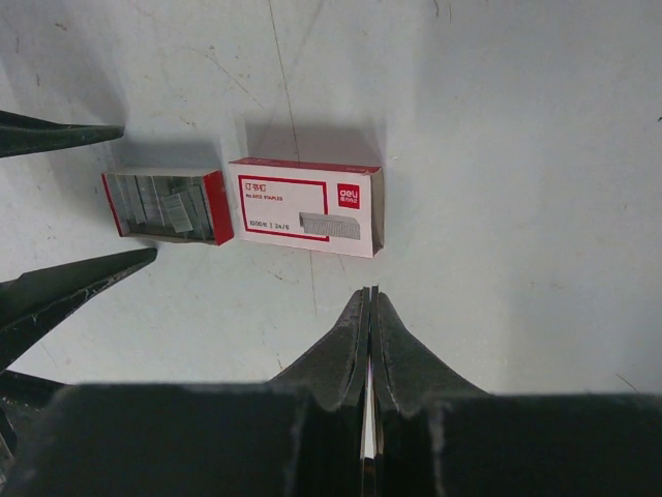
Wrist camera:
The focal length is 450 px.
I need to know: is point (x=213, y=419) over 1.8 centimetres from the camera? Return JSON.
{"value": true}

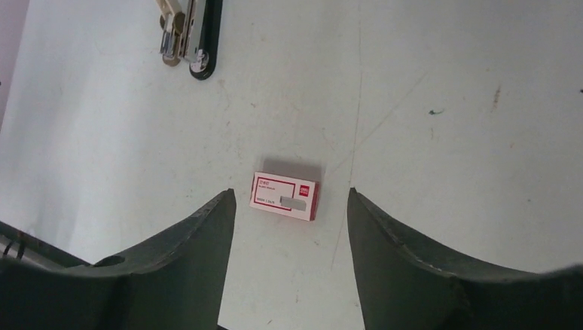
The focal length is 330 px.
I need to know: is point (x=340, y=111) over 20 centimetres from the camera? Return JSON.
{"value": true}

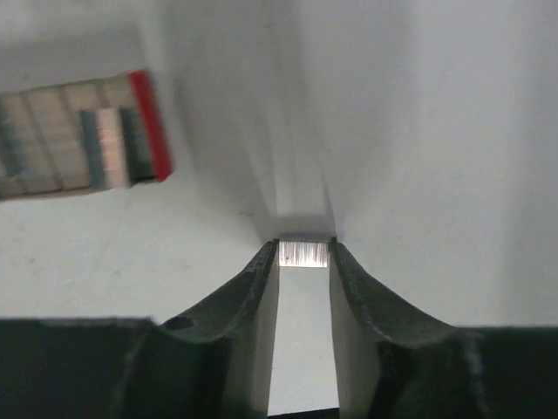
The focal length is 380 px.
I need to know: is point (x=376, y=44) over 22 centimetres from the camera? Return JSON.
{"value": false}

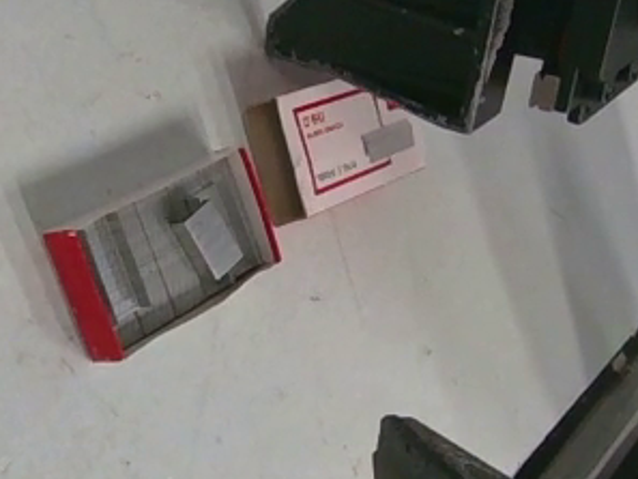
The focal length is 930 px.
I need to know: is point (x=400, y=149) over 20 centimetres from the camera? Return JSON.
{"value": true}

